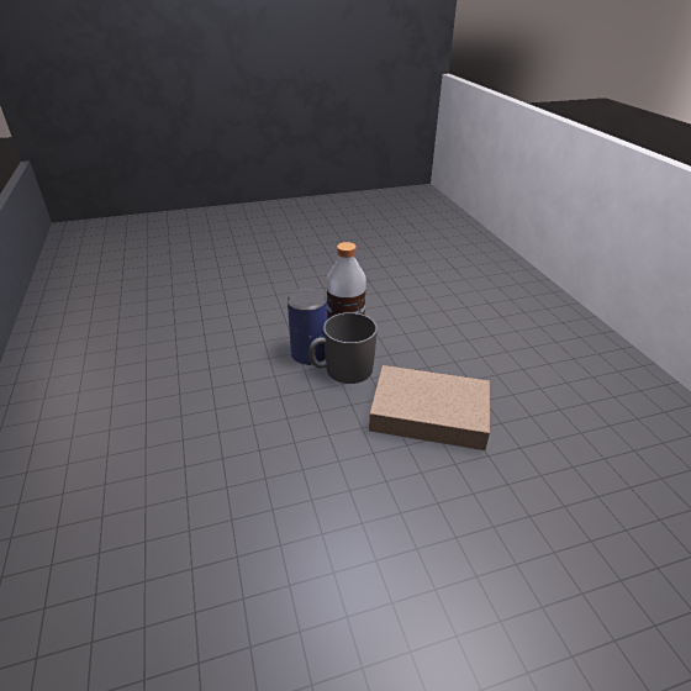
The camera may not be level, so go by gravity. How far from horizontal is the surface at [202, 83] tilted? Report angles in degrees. 90
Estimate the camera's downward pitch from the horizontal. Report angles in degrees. 37
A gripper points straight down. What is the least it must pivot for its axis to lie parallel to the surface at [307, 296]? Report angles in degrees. 90
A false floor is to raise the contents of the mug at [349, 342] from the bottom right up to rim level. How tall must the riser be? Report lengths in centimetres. 8
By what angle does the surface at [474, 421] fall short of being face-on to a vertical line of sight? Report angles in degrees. 0
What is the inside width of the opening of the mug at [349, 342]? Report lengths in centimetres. 8
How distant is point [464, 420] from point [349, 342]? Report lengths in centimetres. 21
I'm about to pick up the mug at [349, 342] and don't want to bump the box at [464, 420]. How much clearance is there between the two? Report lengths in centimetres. 2
